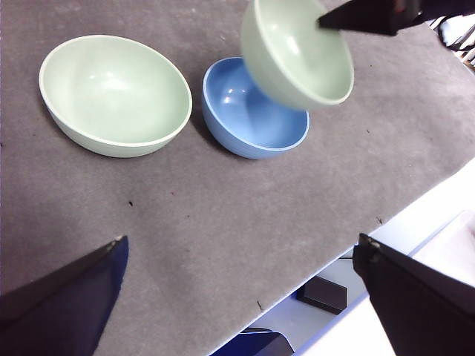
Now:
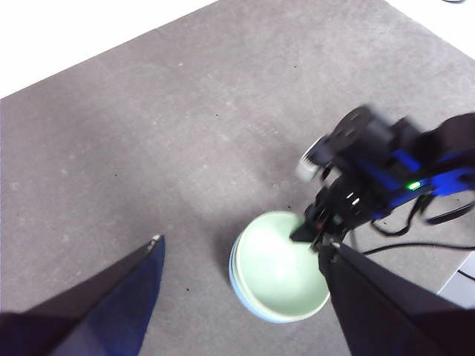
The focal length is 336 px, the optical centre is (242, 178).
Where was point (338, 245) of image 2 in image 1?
on the gripper
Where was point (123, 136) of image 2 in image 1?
out of view
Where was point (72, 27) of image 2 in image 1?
out of view
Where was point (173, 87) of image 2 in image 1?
out of view
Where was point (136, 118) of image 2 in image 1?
out of view
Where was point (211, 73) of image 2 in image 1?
out of view
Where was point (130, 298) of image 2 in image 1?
on the gripper
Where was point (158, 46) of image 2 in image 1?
out of view
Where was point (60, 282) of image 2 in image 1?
out of view
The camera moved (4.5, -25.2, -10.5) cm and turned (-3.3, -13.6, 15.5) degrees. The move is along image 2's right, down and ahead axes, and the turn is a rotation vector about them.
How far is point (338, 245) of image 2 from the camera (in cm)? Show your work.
Same point in image 1: it moves with the camera, so can't triangulate
Depth ≈ 11.5 cm
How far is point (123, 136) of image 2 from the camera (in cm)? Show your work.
Same point in image 1: out of view, so can't triangulate
Depth ≈ 64.2 cm
